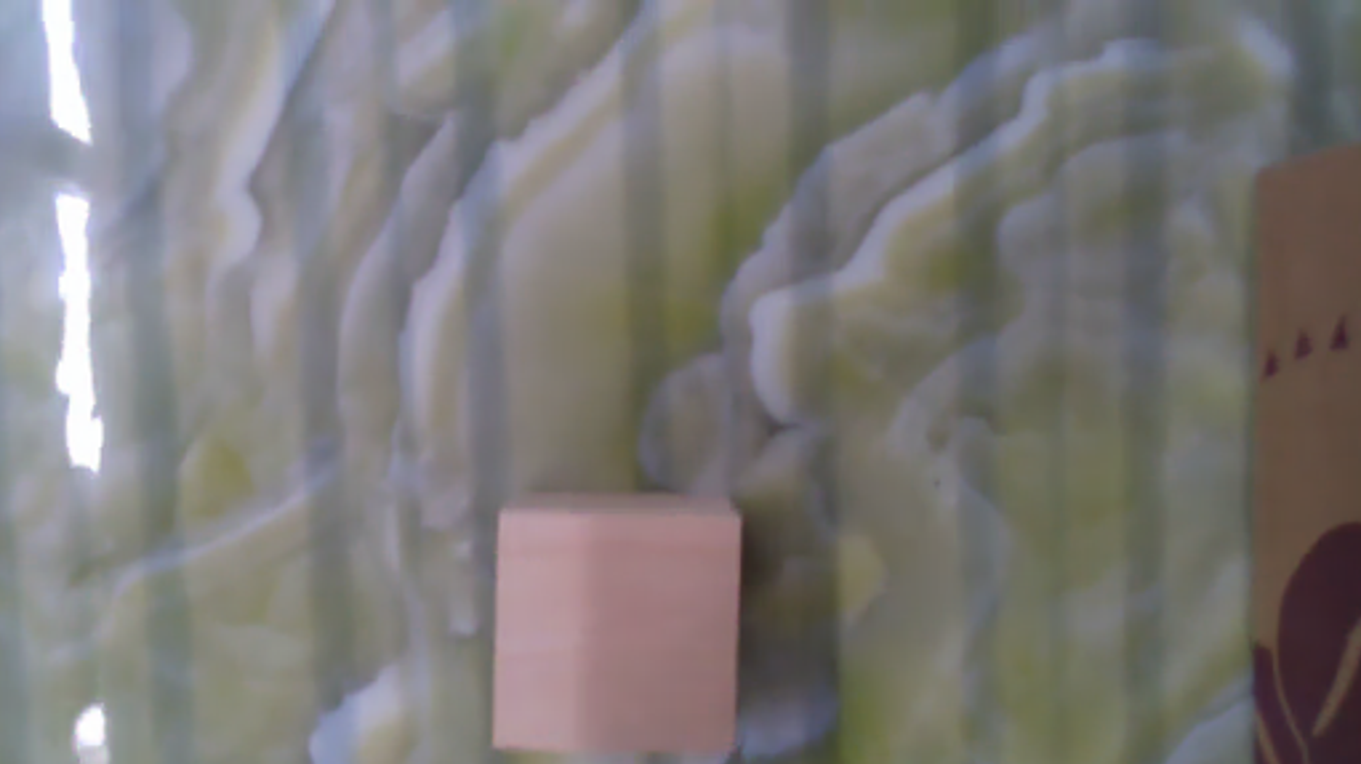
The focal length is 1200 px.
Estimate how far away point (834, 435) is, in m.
0.29
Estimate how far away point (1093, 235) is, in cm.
29.0
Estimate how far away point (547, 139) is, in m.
0.29
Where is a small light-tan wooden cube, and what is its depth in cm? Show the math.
Pixel: (616, 563)
Edges: (496, 624), (736, 624)
Size in the image = 736 - 496 = 240 px
True size ≈ 4.9 cm
Depth = focal length × true size / size in the image = 1200 × 4.9 / 240 = 24.5 cm
